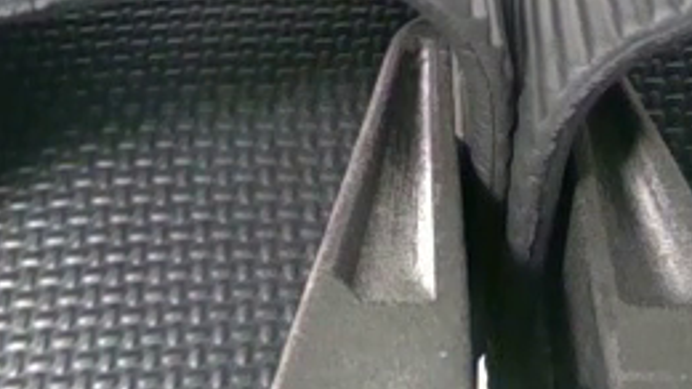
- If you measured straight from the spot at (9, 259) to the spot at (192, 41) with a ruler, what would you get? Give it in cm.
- approximately 3.5 cm
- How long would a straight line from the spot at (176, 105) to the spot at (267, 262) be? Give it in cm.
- approximately 2.5 cm
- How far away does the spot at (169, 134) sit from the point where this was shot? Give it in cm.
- approximately 11.3 cm
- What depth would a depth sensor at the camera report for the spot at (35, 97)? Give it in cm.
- approximately 11.6 cm
